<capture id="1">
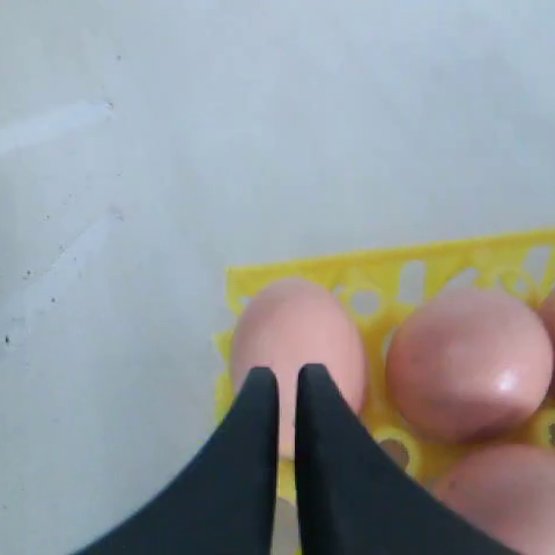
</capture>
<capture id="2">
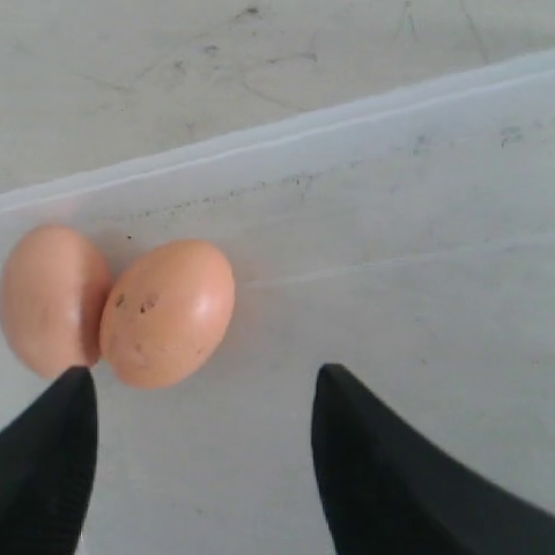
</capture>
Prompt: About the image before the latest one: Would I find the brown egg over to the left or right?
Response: right

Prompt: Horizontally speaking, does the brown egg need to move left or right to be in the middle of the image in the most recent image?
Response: right

